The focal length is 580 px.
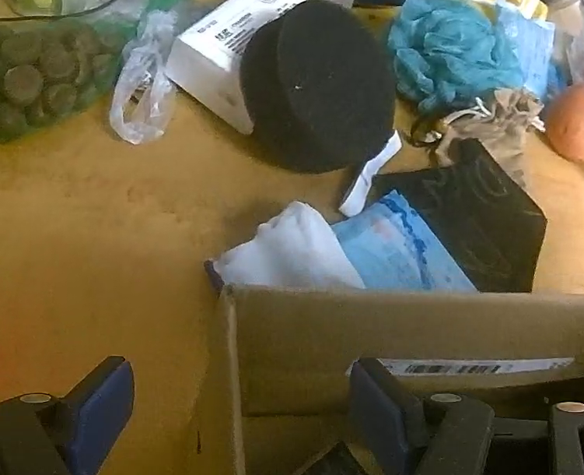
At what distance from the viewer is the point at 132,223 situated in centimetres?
39.3

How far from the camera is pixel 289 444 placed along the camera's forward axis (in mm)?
331

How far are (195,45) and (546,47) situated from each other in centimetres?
39.2

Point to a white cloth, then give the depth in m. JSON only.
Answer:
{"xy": [293, 248], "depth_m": 0.361}

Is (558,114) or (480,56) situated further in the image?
(558,114)

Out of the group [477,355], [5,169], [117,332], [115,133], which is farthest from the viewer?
[115,133]

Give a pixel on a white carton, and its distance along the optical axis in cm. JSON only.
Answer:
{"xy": [224, 37], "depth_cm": 42.8}

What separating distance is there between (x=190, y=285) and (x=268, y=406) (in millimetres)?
113

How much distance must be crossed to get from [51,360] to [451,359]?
0.236 m

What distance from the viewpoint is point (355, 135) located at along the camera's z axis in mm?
415

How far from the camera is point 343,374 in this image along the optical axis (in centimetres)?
25.9

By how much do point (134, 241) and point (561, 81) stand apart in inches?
19.83

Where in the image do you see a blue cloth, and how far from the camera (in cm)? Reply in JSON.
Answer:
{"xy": [394, 240], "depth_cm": 41.4}

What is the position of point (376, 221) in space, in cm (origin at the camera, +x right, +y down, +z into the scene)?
(6.2, -1.2, 42.2)

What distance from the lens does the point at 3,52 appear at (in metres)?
0.381

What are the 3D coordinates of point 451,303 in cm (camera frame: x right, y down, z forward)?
(6.3, 2.6, 22.0)

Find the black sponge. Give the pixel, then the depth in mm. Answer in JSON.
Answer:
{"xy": [316, 83], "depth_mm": 393}

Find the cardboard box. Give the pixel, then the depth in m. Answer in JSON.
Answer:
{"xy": [472, 321], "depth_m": 0.232}

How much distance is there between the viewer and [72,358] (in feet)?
1.101

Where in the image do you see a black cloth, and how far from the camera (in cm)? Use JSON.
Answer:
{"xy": [468, 212], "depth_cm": 45.1}

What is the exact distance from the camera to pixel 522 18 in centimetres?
57.8

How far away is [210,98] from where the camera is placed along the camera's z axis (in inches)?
17.50

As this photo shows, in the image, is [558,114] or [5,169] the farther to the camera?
[558,114]
